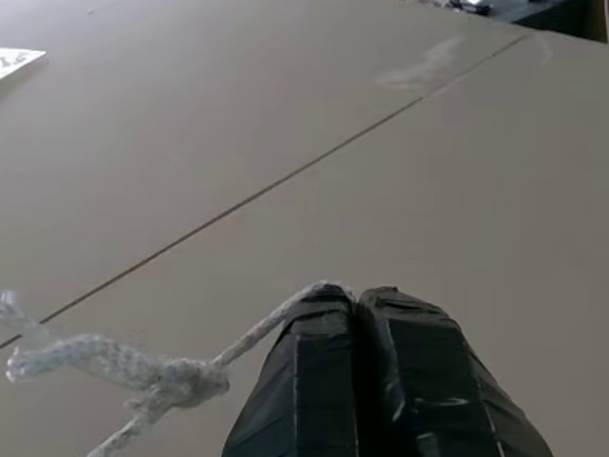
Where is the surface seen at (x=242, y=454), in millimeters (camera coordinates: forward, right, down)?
(63, -7, 24)

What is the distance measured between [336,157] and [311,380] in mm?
195

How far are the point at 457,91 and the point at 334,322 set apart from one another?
241 mm

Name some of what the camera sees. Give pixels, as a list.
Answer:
- knotted cord [119, 373]

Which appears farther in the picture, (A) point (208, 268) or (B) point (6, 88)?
(B) point (6, 88)

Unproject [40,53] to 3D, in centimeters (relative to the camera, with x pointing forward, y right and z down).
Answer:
(39.8, -17.4, -11.6)

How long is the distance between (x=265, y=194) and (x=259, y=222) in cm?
1.8

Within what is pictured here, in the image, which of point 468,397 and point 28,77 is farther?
point 28,77

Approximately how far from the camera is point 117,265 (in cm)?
21.0

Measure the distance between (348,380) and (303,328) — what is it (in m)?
0.014

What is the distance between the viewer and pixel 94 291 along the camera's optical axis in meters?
0.198

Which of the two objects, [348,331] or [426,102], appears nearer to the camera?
[348,331]

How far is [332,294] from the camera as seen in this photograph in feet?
0.301

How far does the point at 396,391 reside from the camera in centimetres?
6.6

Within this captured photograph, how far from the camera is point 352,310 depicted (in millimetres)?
88

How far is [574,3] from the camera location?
1.078 metres

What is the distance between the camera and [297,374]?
2.69 inches

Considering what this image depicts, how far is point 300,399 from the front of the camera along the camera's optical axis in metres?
0.064
